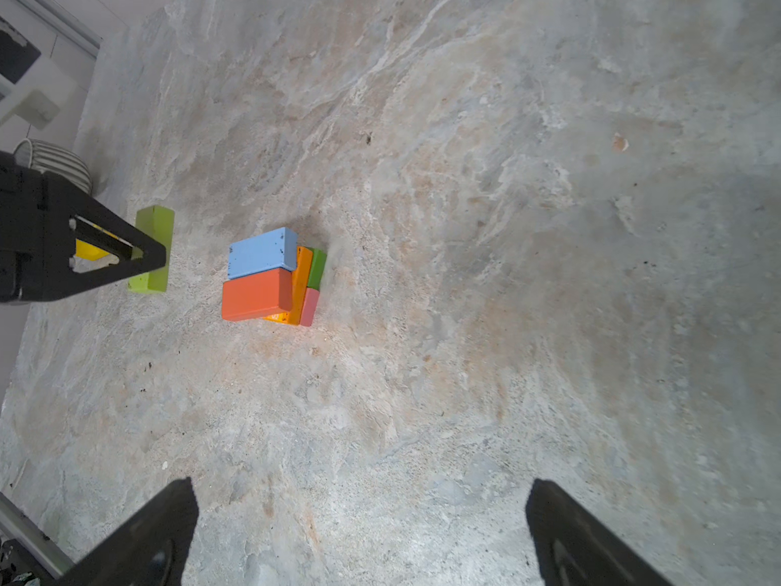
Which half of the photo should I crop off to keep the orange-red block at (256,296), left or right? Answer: right
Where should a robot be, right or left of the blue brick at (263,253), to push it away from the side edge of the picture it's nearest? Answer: left
